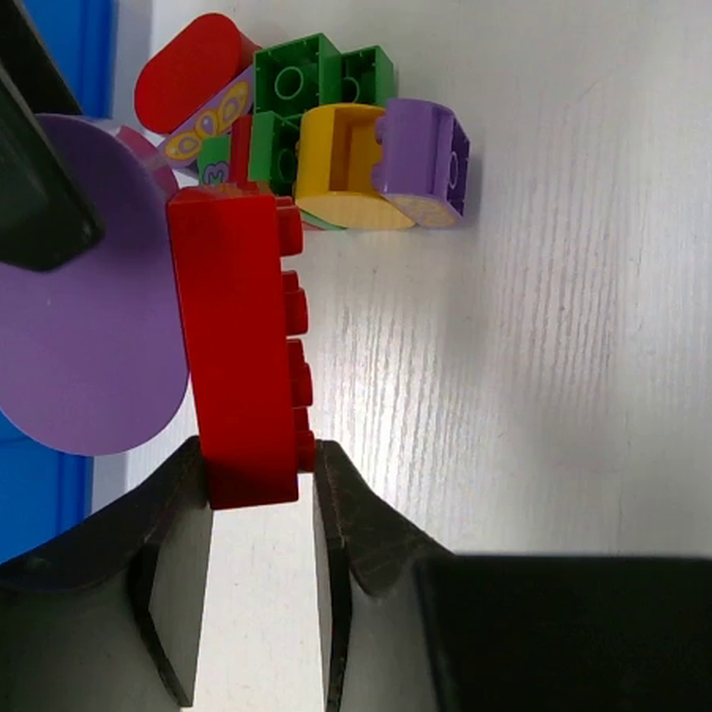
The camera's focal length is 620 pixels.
Trimming the image from the top edge downward, which of the small purple brick at (x=419, y=174) or the red curved lego at (x=209, y=54) stays visible longer?
the small purple brick
If this photo were rotated 90 degrees counterclockwise, would the red curved lego at (x=209, y=54) end up nearer the top or bottom?
bottom
In a mirrored copy of this image, which would be further right, the red curved lego at (x=209, y=54) or the small purple brick at (x=419, y=174)?
the red curved lego
Which of the small purple brick at (x=419, y=174) or the red curved lego at (x=209, y=54) sits with a smaller gap to the image's upper border?
the red curved lego
If the image were spun a whole turn in its own plane, would the small purple brick at (x=419, y=174) lie to the left or right of the green brick at (x=296, y=71)?
right
